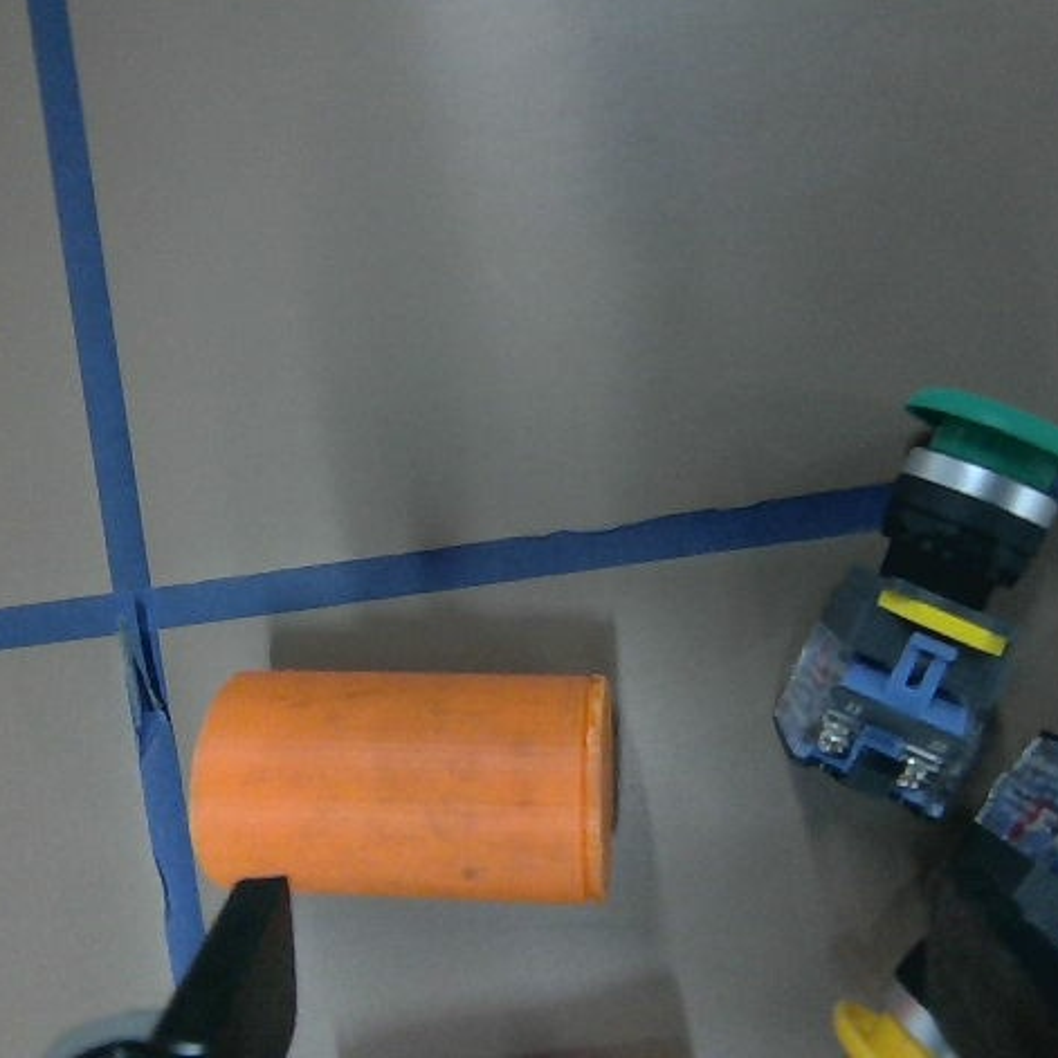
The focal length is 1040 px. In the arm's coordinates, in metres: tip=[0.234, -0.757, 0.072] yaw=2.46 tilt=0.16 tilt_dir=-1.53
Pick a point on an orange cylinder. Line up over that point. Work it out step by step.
Orange cylinder: pixel (347, 782)
Spot straight below the gripper: (609, 829)
Error right in the image ≈ -0.050 m
Error up in the image ≈ 0.008 m
Image right, in the arm's axes = (cos(yaw), sin(yaw)) = (cos(2.46), sin(2.46)) = (-0.777, 0.630)
Image up, in the arm's axes = (-sin(yaw), cos(yaw)) = (-0.630, -0.777)
Move = error right × image right + error up × image up = -0.050 × (-0.777, 0.630) + 0.008 × (-0.630, -0.777) = (0.034, -0.038) m
Goal = tip + move = (0.234, -0.757) + (0.034, -0.038) = (0.268, -0.795) m
Distance to move = √(0.034² + (-0.038)²) = 0.051 m
Lined up before the move (within 0.02 m)? 0.051 ≥ 0.02, so no
